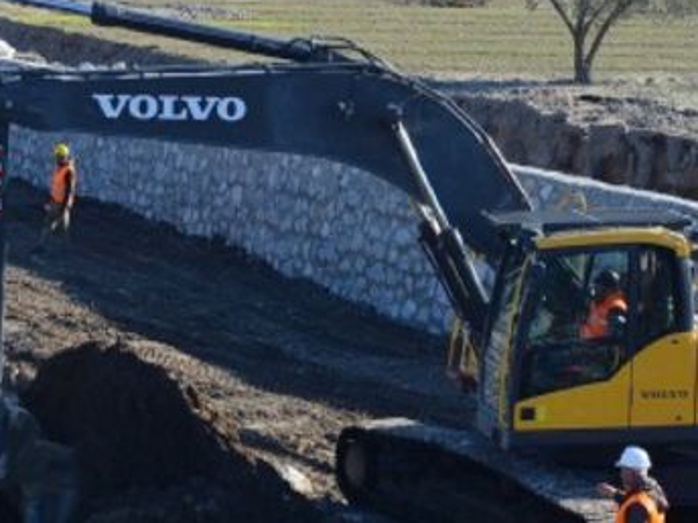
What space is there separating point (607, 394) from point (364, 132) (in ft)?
8.05

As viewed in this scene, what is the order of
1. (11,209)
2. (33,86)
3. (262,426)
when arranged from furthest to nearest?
1. (11,209)
2. (262,426)
3. (33,86)

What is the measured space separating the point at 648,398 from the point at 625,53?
3445cm

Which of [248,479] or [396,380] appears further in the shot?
[396,380]

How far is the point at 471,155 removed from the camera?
1381 cm

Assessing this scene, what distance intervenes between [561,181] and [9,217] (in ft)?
31.3

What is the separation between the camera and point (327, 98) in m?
13.5

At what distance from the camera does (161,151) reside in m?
26.2

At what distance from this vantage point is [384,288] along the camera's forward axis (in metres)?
21.5

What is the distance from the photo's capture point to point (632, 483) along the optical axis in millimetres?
11268

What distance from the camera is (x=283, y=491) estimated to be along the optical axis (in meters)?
13.5

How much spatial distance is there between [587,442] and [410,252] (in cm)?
813

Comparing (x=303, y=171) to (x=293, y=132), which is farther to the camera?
(x=303, y=171)

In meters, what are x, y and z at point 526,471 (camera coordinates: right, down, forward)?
(1.17, 1.39, 13.14)

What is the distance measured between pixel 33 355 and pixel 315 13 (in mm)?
36640

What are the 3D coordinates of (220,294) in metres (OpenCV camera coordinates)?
(-1.47, 0.38, 22.42)

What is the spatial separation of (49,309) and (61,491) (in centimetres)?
838

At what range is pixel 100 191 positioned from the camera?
27479mm

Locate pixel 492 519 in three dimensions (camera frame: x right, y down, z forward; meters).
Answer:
(0.96, 1.74, 13.30)

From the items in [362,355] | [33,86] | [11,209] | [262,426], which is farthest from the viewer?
[11,209]

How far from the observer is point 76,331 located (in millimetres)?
20311

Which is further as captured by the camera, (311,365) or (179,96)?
(311,365)

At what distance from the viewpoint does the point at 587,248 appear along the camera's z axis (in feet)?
42.2
